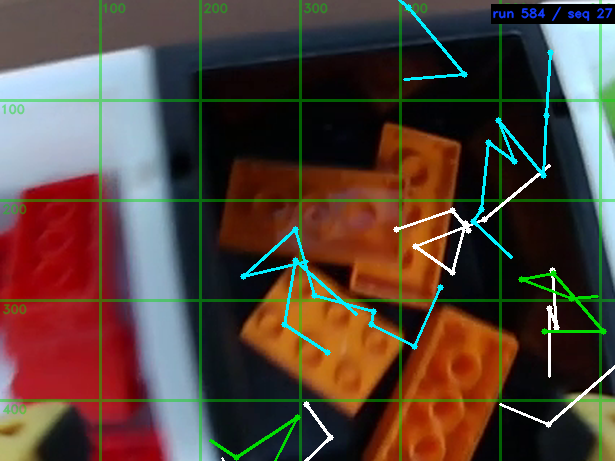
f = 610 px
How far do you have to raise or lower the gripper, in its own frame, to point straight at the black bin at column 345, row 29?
3.7cm up
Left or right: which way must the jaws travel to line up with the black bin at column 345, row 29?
right
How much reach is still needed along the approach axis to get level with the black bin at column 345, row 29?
10.8cm
